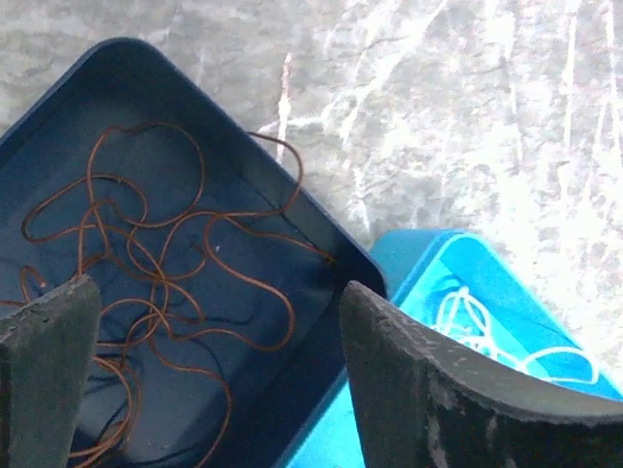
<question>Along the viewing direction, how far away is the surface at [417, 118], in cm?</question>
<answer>Somewhere near 34 cm.</answer>
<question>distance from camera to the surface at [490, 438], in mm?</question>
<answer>65 mm from the camera.</answer>
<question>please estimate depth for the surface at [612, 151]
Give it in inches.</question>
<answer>Roughly 16 in from the viewpoint.</answer>
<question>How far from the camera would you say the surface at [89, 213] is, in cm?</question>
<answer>Its depth is about 25 cm.</answer>
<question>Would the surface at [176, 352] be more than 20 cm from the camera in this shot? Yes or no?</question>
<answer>yes</answer>
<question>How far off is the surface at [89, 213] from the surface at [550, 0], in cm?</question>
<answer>Just about 35 cm.</answer>
